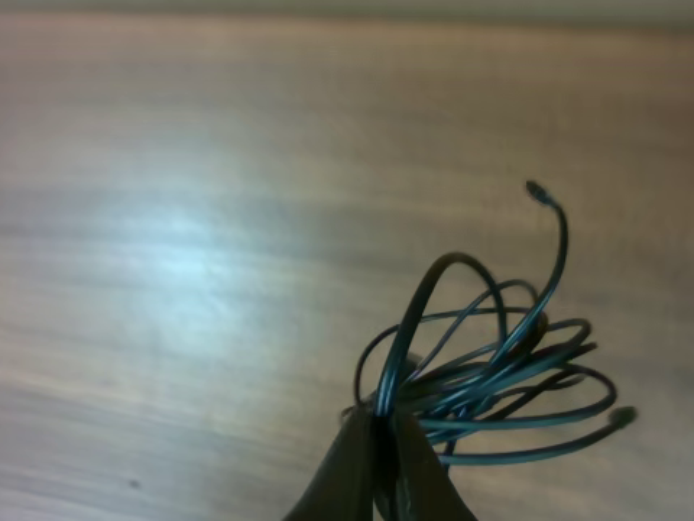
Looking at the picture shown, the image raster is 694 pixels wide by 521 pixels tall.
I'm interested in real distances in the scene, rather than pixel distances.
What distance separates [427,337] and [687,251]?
21.0 centimetres

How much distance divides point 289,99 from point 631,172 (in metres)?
0.30

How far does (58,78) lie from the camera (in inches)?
19.94

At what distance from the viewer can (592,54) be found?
1.254 ft

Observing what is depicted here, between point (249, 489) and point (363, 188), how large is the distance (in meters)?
0.26

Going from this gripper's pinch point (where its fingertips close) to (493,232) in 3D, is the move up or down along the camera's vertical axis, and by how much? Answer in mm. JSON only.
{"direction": "up", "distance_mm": 58}

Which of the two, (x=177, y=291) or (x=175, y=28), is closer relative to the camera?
(x=177, y=291)

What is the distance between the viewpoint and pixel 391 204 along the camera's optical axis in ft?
1.31

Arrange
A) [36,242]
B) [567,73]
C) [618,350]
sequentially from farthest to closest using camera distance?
[36,242] → [567,73] → [618,350]

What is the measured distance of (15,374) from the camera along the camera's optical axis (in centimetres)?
45.0

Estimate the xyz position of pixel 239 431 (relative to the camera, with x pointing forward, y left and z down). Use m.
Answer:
(0.392, 0.087, 0.140)

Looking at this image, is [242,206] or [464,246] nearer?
[464,246]

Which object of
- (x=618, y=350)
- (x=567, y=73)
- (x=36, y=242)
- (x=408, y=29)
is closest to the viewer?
(x=618, y=350)

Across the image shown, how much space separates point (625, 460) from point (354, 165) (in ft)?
1.02

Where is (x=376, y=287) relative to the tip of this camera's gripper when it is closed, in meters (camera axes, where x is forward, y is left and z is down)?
(0.293, -0.018, -0.013)

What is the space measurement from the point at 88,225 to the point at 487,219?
1.215 feet

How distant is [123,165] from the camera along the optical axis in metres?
0.47

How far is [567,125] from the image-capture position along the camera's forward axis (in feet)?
1.23

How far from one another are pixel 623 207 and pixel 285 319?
28.9 centimetres

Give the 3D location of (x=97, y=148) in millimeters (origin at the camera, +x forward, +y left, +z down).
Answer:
(478, 244, -110)

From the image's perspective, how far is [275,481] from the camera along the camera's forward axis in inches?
14.86

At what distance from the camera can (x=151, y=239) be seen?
0.45 meters

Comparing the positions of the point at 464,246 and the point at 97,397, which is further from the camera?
the point at 97,397

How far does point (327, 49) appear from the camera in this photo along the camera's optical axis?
440 millimetres

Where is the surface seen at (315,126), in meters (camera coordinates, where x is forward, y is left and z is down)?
(0.428, 0.027, -0.121)

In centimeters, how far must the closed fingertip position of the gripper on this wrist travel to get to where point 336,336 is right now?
29.5

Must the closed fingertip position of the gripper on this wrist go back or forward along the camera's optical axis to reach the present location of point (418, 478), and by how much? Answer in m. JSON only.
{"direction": "back", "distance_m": 0.031}
